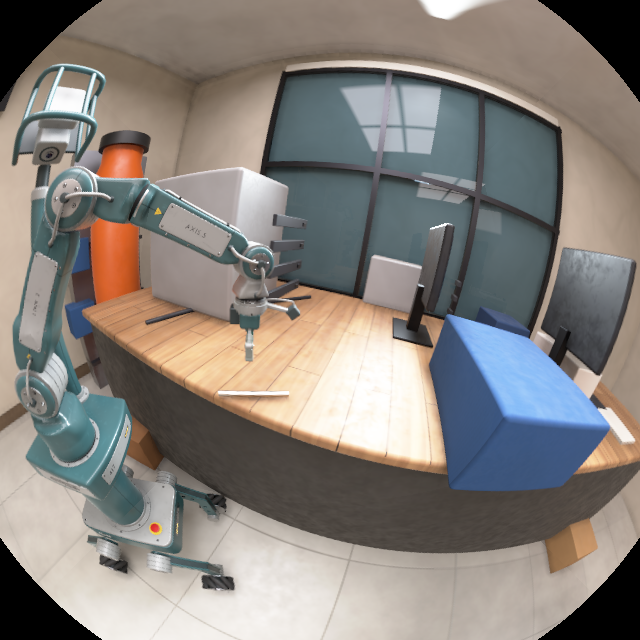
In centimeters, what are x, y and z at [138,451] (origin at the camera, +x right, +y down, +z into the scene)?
(-98.5, 71.4, 85.0)

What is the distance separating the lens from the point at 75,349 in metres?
1.226

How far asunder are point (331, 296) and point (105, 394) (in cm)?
199.7

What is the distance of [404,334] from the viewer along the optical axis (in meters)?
1.049

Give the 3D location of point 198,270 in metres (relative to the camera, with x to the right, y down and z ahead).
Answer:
(-0.510, -0.208, 0.874)

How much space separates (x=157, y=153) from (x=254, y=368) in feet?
7.967

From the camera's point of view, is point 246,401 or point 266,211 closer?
point 246,401

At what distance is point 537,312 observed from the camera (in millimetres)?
1246

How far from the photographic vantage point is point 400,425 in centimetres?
52.5

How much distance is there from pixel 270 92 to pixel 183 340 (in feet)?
6.993

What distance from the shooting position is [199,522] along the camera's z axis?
73.6 centimetres

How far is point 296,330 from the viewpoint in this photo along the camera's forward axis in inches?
37.68

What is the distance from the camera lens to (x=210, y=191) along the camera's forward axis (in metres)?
0.743

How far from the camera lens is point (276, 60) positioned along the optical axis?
3.769 ft

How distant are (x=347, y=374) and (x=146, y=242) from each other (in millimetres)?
2346

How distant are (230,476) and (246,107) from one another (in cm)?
264.5

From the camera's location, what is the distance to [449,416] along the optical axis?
48.6 cm

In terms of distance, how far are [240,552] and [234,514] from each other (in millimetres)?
221

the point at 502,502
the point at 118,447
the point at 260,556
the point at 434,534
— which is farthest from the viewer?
the point at 260,556

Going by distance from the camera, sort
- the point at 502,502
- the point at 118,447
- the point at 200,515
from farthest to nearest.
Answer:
the point at 200,515, the point at 502,502, the point at 118,447

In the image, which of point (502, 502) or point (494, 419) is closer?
point (494, 419)

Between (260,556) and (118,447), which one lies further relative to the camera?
(260,556)

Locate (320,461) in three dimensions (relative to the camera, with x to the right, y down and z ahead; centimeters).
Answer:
(0.1, 37.5, 54.0)
